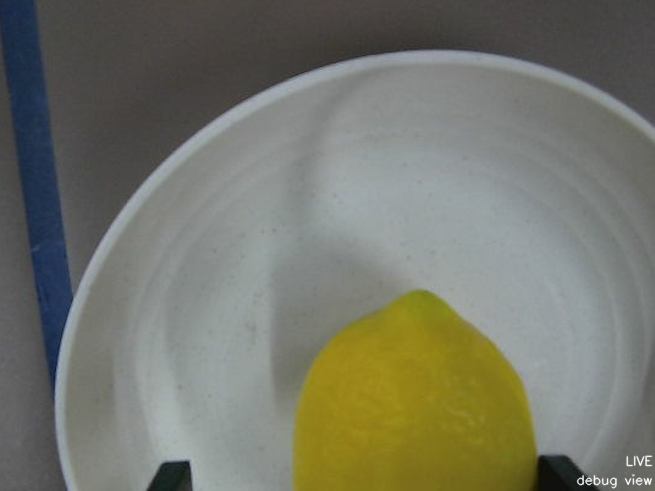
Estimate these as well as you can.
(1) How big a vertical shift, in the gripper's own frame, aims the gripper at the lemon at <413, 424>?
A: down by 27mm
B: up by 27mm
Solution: B
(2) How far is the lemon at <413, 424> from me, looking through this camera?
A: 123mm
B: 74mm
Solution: A
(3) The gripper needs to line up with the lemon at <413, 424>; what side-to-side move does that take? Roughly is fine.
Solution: Right by 9mm.
